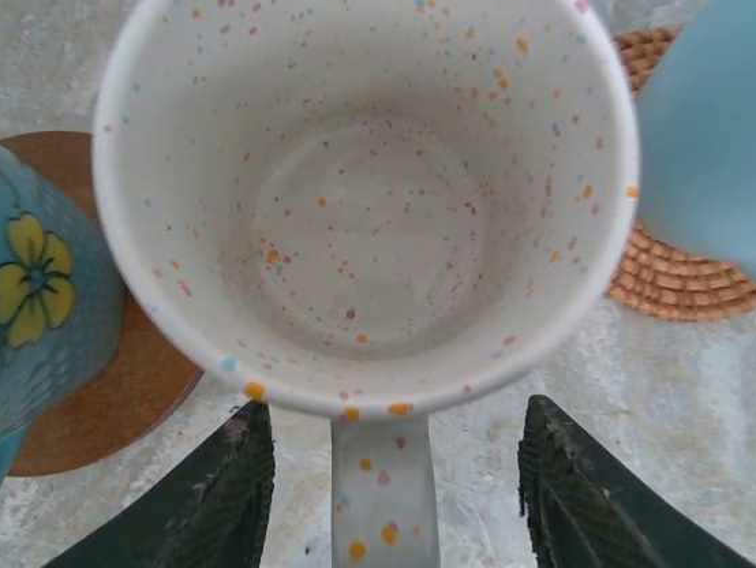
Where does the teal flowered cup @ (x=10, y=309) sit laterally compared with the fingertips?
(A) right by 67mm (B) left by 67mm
B
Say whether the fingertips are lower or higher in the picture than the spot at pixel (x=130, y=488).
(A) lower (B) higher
B
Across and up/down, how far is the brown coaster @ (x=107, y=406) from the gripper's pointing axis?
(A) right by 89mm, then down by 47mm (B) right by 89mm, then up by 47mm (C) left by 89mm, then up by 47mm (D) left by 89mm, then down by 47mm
D
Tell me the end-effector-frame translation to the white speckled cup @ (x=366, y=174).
left by 9mm, then up by 16mm, then forward by 87mm
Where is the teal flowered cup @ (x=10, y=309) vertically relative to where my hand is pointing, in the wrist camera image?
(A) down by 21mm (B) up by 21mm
B
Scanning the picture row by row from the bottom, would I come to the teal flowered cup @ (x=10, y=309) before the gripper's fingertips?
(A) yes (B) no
B
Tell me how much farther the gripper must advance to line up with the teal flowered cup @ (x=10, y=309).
6mm
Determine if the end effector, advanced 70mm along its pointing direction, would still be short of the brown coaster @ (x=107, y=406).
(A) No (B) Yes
A
